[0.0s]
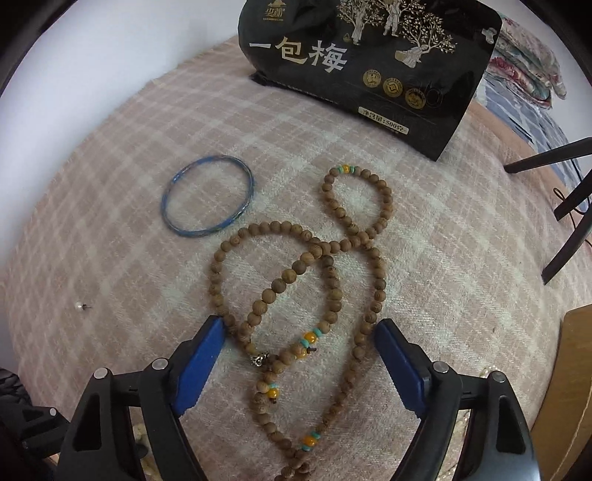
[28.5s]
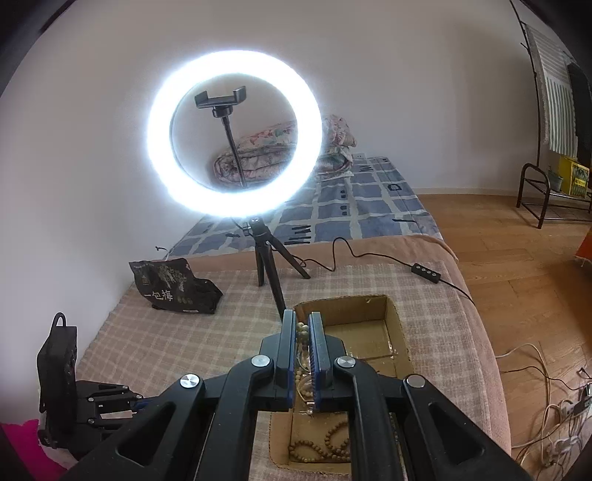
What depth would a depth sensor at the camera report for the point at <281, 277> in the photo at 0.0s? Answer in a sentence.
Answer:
The photo places the point at <281, 277> in the photo at 0.0s at a depth of 4.9 inches.
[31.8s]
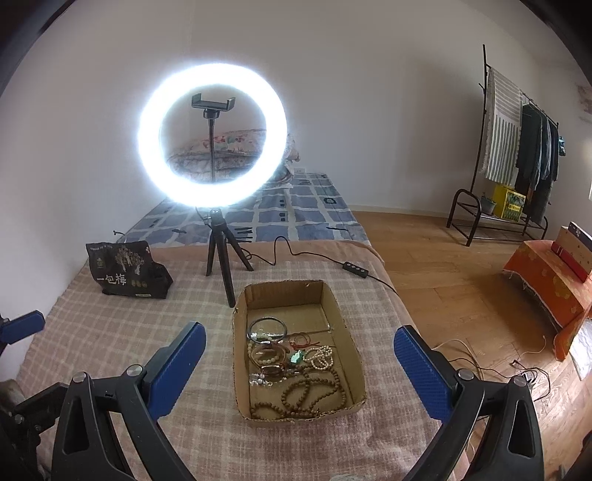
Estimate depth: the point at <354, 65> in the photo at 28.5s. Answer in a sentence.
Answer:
The camera depth at the point at <354, 65> in the photo at 28.5s is 41.1 inches.
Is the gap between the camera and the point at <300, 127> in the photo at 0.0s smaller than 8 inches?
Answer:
Yes
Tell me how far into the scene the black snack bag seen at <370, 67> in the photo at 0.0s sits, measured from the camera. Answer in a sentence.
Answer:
Relative to the camera, the black snack bag seen at <370, 67> in the photo at 0.0s sits at a depth of 5.0 inches.
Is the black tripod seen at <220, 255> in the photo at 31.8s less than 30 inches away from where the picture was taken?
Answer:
Yes
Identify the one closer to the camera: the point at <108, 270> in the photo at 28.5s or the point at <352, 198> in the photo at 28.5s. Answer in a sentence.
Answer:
Between the point at <108, 270> in the photo at 28.5s and the point at <352, 198> in the photo at 28.5s, the lens is nearest to the point at <108, 270> in the photo at 28.5s.
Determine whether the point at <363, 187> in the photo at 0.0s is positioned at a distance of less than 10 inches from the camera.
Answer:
Yes
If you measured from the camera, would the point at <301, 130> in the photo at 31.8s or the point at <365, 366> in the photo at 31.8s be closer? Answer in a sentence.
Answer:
The nearer to the camera, of the point at <301, 130> in the photo at 31.8s and the point at <365, 366> in the photo at 31.8s, is the point at <365, 366> in the photo at 31.8s.
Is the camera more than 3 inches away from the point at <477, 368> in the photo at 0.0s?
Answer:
Yes
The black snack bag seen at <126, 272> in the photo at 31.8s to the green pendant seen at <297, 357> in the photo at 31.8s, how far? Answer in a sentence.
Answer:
The distance from the black snack bag seen at <126, 272> in the photo at 31.8s to the green pendant seen at <297, 357> in the photo at 31.8s is 17.3 inches.
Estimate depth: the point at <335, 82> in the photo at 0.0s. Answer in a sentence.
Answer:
Looking through the camera, the point at <335, 82> in the photo at 0.0s is about 6.1 inches away.
